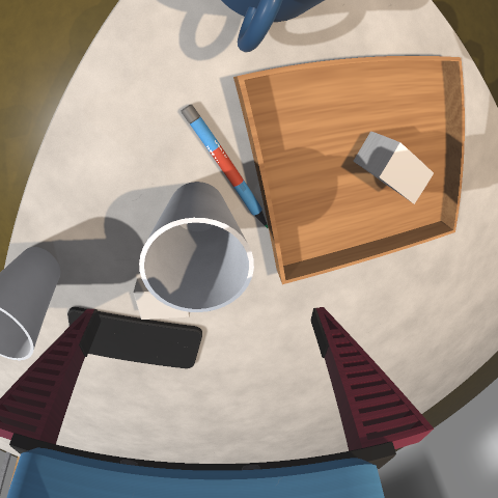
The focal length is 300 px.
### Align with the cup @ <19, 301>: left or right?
The cup @ <19, 301>? left.

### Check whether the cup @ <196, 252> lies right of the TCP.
No.

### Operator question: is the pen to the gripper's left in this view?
No.

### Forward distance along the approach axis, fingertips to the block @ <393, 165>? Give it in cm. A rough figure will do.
The block @ <393, 165> is 10cm ahead.

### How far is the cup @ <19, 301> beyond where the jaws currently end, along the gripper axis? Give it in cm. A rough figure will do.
Approximately 4cm.

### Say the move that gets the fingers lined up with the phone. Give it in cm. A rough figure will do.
Slide 8cm to the left and 16cm down.

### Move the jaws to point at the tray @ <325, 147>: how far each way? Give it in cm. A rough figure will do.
Correction is 10cm to the right and 6cm up.

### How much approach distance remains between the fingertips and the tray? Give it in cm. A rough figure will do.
About 14cm along the axis.

